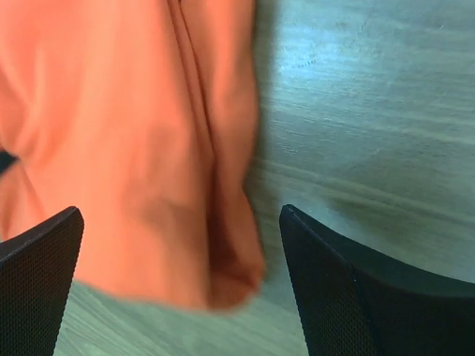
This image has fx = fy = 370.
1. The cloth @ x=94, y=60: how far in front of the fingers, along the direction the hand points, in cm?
7.9 cm.
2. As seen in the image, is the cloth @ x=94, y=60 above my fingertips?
Yes.
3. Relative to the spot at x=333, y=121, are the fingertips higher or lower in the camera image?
Lower.
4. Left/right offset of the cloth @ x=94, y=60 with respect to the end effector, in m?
Left by 0.044 m.
